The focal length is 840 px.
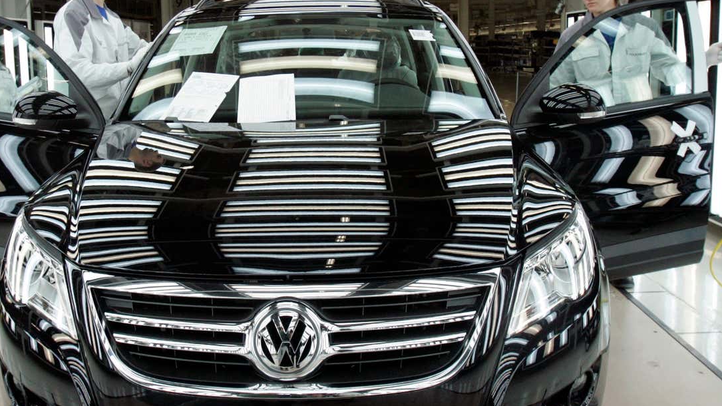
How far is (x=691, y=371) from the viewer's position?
3.12 m

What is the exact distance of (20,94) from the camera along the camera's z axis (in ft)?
10.8

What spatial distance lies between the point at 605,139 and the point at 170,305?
1.80 metres

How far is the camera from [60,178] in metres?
2.12

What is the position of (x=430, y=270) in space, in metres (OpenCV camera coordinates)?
(0.13, 0.13, 1.62)

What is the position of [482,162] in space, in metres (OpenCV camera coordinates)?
(0.29, -0.10, 2.07)

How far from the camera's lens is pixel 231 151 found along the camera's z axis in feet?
7.04

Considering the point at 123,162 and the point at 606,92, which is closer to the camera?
the point at 123,162

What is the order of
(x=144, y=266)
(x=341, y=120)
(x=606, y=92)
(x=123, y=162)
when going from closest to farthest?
1. (x=144, y=266)
2. (x=123, y=162)
3. (x=341, y=120)
4. (x=606, y=92)

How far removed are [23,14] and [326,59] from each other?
5029 millimetres

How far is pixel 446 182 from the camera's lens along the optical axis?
1.95m

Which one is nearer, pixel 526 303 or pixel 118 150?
pixel 526 303

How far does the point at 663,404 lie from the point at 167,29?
6.97 feet

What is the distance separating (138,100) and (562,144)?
140 centimetres

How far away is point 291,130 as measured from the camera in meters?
2.35

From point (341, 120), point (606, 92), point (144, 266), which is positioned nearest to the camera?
point (144, 266)

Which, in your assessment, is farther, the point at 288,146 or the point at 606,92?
the point at 606,92

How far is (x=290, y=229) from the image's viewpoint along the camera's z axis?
1.72 m

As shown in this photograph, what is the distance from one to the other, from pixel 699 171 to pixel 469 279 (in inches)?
64.7

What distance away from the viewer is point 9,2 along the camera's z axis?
672 cm

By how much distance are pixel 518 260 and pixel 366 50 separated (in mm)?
1282

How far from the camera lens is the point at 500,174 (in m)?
1.99

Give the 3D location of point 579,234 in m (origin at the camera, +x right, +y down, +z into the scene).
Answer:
(0.48, 0.07, 1.90)
